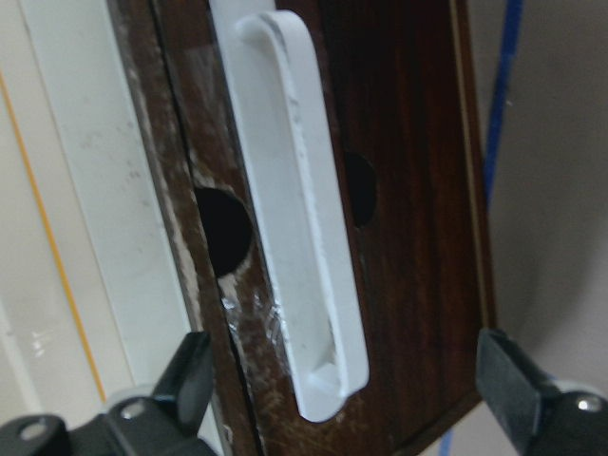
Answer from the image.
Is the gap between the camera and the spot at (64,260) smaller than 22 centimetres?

Yes.

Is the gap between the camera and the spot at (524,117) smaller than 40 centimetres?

Yes.

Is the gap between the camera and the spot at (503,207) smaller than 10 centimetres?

No.

